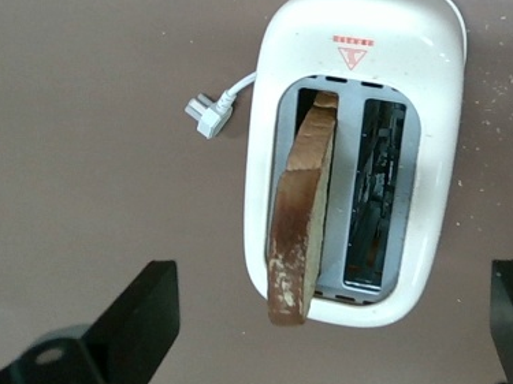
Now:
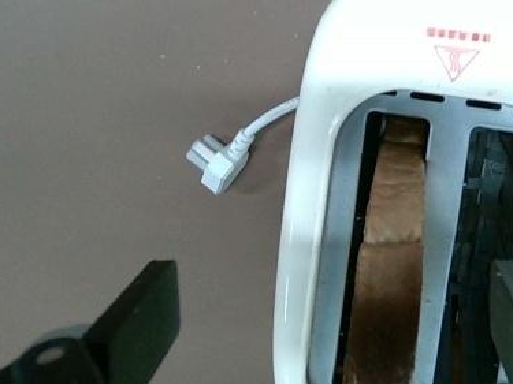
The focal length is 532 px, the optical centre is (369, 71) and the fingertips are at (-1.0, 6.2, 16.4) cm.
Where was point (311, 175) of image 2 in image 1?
[263, 128]
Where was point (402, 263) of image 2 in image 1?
[304, 181]
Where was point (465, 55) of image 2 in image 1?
[358, 53]
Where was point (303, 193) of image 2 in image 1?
[259, 139]
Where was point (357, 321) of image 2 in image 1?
[276, 211]
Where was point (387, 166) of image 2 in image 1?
[309, 123]
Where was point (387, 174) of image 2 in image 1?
[308, 129]
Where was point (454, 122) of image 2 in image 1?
[354, 95]
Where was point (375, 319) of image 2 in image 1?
[285, 210]
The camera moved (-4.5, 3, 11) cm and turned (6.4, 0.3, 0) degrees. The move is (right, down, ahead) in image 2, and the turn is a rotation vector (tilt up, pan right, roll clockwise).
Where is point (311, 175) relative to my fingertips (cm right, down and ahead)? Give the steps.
Match in image 1: (263, 128)
Lens distortion: small
Without the rotation = (263, 128) rotated by (-6.4, -0.3, 0) degrees = (258, 189)
Parallax in x = 258 - 311 = -53 px
Pixels from centre = 258 - 369 = -111 px
Depth = (focal length * move right - pixels from centre * move ahead) / parallax = (532 * (-4.5) - (-111) * 11) / (-53) = (-2394 - (-1221)) / (-53) = -1173 / (-53) = 22.1 cm
Right of the camera = (x - centre x) * depth / focal length = (311 - 369) * 22.1 / 532 = -2.4 cm
Down from the camera = (y - centre y) * depth / focal length = (175 - 71) * 22.1 / 532 = 4.3 cm
From the fingertips = (right, down, depth) - fingertips = (-2.4, 4.3, 22.1) - (-1.0, 6.2, 16.4) = (-1.4, -1.9, 5.7) cm
Between the fingers? no
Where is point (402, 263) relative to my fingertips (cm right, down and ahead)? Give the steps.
Match in image 1: (304, 181)
Lens distortion: small
Without the rotation = (304, 181) rotated by (-6.4, -0.3, 0) degrees = (299, 245)
Parallax in x = 299 - 402 = -103 px
Pixels from centre = 299 - 369 = -70 px
Depth = (focal length * move right - pixels from centre * move ahead) / parallax = (532 * (-4.5) - (-70) * 11) / (-103) = (-2394 - (-770)) / (-103) = -1624 / (-103) = 15.8 cm
Right of the camera = (x - centre x) * depth / focal length = (402 - 369) * 15.8 / 532 = 1.0 cm
Down from the camera = (y - centre y) * depth / focal length = (263 - 71) * 15.8 / 532 = 5.7 cm
From the fingertips = (right, down, depth) - fingertips = (1.0, 5.7, 15.8) - (-1.0, 6.2, 16.4) = (2.0, -0.5, -0.6) cm
Between the fingers? maybe
